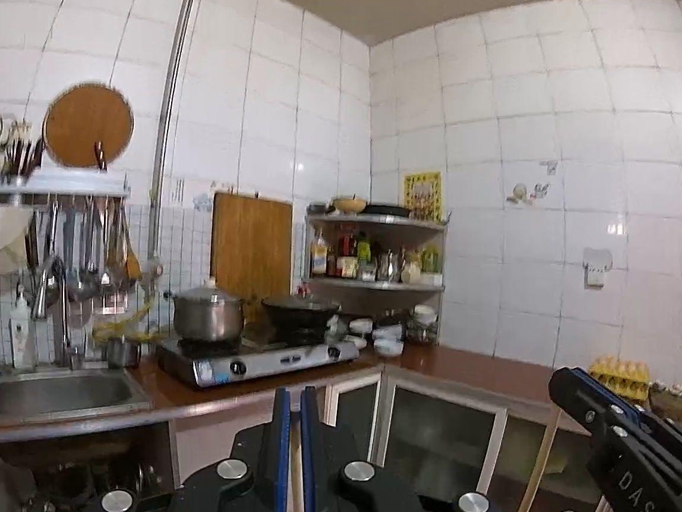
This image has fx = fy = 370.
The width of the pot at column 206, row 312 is 23 centimetres.
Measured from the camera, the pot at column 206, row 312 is 116 centimetres away.
